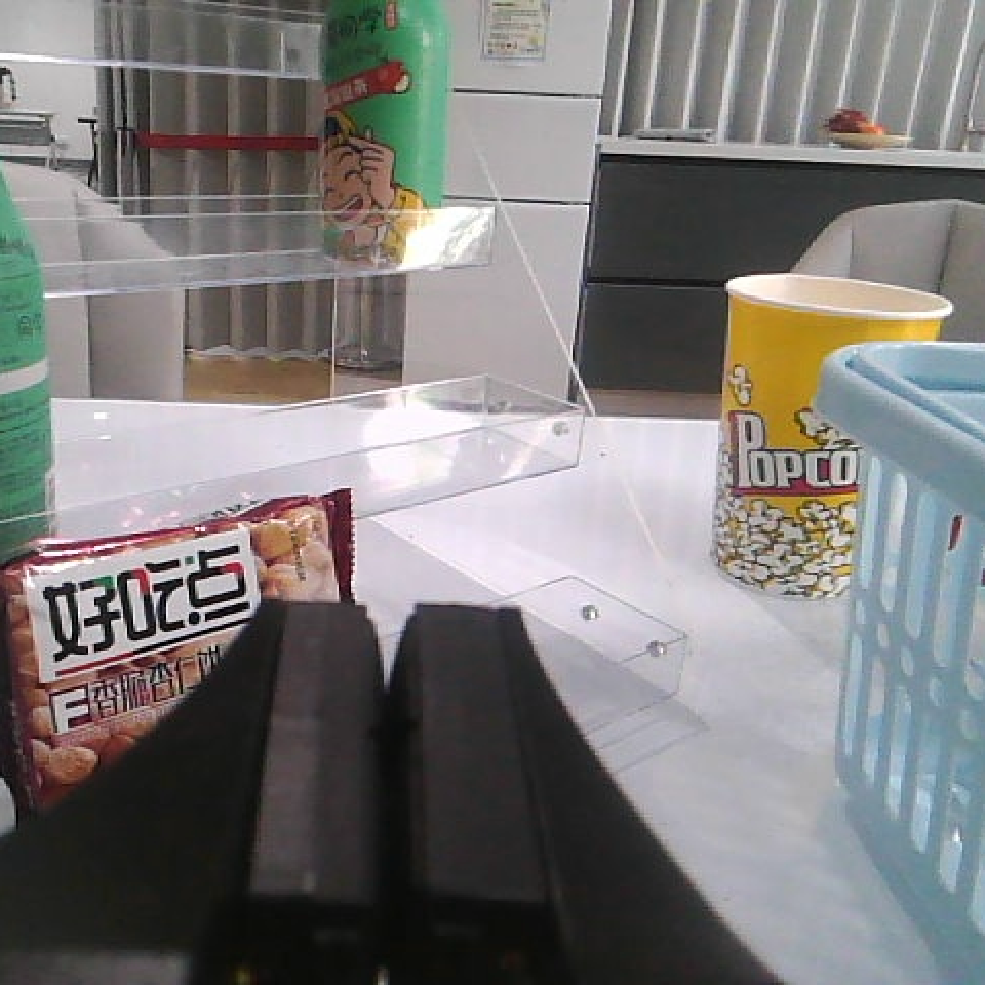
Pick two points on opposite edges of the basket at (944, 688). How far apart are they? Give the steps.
Actual span ≈ 22.2 cm
Edge pixels: (930, 343), (930, 940)
Apparent span = 940 − 343 = 597 px
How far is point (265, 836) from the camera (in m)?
0.074
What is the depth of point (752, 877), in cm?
38.3
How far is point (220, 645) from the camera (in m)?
0.354
